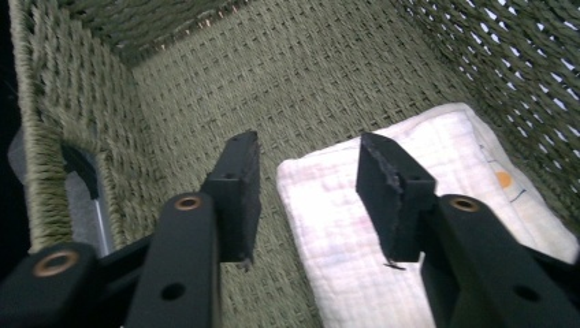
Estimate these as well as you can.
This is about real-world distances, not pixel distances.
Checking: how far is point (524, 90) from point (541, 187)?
0.065 m

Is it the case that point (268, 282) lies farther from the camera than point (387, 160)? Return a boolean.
true

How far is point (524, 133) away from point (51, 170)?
0.273 m

